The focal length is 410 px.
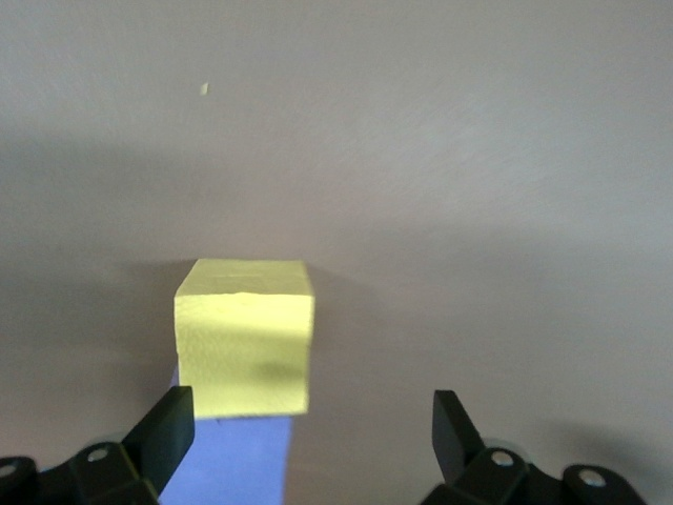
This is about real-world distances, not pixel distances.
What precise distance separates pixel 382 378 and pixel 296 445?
7.2 cm

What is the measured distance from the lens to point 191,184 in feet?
0.716

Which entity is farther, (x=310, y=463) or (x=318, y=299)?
(x=310, y=463)

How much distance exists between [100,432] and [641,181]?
374 mm

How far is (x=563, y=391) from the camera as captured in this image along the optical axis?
0.291m

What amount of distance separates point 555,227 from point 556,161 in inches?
1.64

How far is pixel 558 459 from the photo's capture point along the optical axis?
0.999 feet

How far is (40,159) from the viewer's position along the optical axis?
203 millimetres

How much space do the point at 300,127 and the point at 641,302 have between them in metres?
0.264

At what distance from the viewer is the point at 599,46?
23.7 cm

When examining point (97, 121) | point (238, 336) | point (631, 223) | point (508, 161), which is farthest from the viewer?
point (631, 223)

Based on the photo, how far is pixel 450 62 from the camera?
0.226 meters

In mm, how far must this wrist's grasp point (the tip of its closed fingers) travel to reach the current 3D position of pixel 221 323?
54

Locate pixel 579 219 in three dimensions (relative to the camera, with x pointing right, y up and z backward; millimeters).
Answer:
(155, 24, -261)

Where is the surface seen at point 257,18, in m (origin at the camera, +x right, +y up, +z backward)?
(-0.042, 0.121, -0.205)

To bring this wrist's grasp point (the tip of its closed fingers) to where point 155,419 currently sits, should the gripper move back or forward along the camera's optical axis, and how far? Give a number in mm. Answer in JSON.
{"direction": "back", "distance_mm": 40}

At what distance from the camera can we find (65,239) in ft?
0.702

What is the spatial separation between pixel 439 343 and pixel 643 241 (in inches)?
6.15

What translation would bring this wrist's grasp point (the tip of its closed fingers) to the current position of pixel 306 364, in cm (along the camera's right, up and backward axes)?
(-0.5, 1.3, -2.3)

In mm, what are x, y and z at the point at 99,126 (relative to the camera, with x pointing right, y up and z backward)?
(-122, 66, -204)

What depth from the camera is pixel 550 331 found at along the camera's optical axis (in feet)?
0.911

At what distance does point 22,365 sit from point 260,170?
0.171 m

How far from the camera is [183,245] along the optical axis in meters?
0.225

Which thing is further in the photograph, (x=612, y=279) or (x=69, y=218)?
(x=612, y=279)

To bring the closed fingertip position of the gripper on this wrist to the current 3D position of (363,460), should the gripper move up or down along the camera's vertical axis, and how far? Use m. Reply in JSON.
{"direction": "down", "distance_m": 0.076}

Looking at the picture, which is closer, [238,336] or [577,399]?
[238,336]

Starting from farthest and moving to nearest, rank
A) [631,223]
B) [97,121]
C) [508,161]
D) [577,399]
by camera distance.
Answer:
[577,399], [631,223], [508,161], [97,121]
